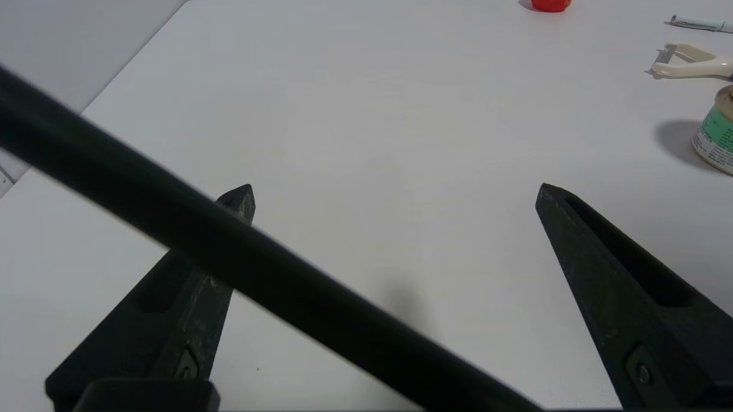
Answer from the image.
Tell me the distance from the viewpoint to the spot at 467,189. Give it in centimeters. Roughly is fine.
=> 26 cm.
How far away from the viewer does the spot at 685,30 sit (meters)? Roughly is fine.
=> 0.42 m.
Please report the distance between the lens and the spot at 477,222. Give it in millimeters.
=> 235 mm.
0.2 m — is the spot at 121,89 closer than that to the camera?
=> No.
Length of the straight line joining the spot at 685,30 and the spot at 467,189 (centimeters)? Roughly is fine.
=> 37 cm.
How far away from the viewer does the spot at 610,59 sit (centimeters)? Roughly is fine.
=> 38 cm.
